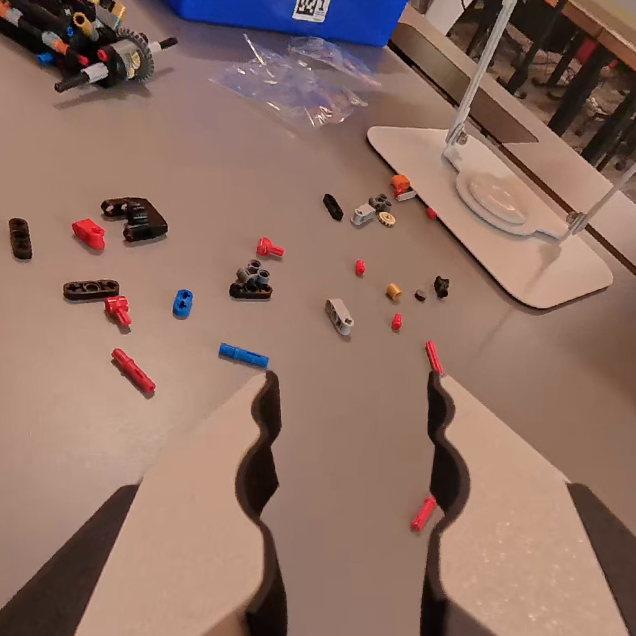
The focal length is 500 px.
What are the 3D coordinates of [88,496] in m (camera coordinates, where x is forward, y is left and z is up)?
(0.178, 0.083, -0.067)

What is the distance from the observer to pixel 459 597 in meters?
0.063

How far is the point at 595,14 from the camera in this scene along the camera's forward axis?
352 millimetres

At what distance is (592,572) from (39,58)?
0.411 meters

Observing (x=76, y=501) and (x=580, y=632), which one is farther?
(x=76, y=501)

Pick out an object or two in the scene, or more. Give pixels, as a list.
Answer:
- short red pin (423, 512)

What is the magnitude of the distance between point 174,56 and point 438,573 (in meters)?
0.458

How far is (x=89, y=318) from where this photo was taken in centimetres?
23.8

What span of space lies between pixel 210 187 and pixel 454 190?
0.225 meters

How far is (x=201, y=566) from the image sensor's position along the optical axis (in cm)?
7.0

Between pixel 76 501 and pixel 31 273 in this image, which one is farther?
pixel 31 273

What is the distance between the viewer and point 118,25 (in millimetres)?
384

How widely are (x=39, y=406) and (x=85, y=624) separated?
0.157m

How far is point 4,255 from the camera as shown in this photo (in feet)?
0.815

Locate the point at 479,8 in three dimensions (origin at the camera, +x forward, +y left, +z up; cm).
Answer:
(354.7, -103.7, 184.0)

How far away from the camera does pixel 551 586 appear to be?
0.064 meters

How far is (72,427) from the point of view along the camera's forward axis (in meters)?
0.197
